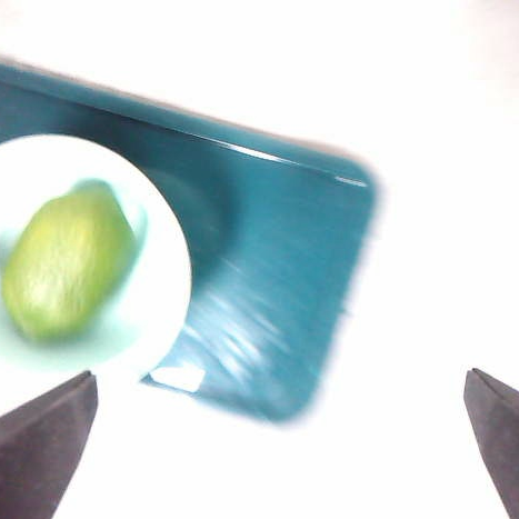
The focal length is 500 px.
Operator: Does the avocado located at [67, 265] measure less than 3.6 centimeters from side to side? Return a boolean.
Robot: false
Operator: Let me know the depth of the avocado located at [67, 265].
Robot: It's roughly 23.3 centimeters from the lens.
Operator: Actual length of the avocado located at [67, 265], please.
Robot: About 7.9 centimeters.
